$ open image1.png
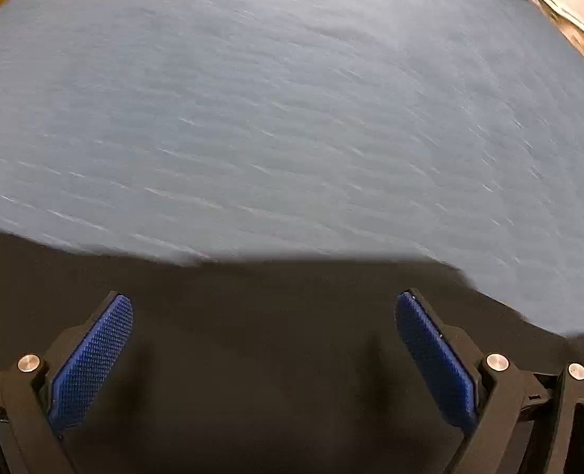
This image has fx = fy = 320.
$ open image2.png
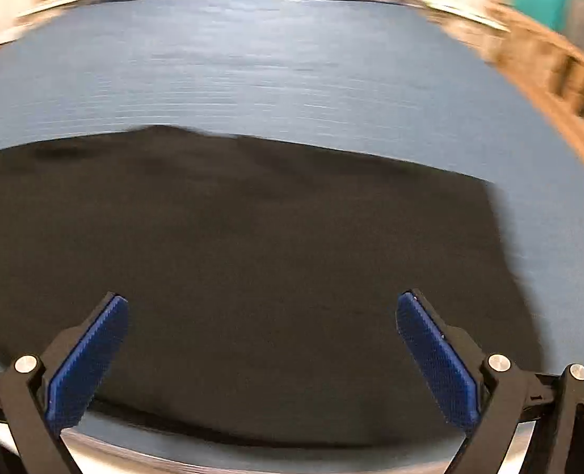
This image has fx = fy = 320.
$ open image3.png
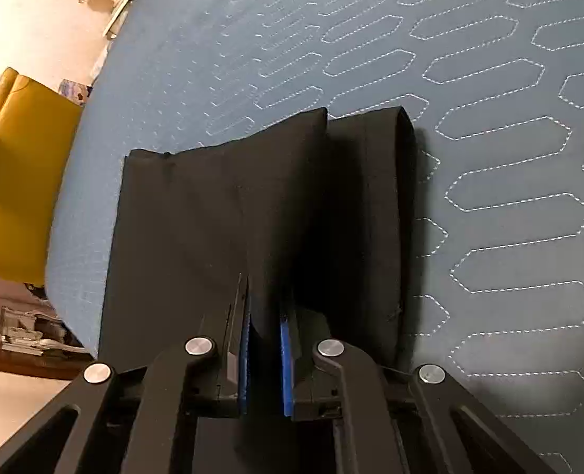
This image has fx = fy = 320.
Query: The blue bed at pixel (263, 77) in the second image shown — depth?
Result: ~45.6 cm
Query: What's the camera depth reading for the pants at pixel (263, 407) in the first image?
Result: ~13.8 cm
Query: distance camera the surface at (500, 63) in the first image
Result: ~36.4 cm
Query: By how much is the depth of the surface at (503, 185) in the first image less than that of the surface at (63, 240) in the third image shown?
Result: 52.0 cm
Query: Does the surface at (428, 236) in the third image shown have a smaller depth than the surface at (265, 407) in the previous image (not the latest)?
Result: yes
